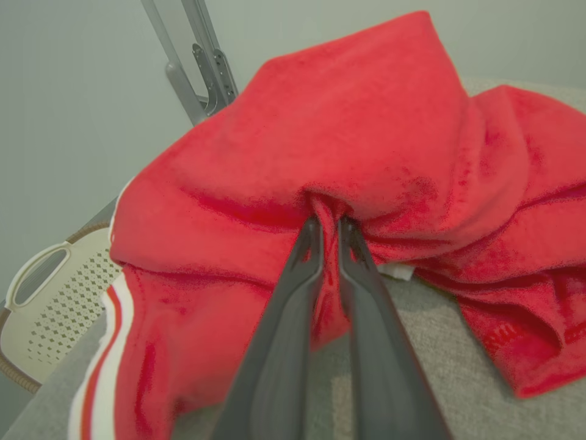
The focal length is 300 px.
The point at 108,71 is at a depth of 59 centimetres.
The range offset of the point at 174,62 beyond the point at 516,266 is 59 centimetres.
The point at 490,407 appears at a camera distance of 9 centimetres.
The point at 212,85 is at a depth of 84 centimetres.
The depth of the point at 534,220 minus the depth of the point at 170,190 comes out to -5 centimetres.
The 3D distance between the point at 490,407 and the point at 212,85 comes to 91 centimetres.
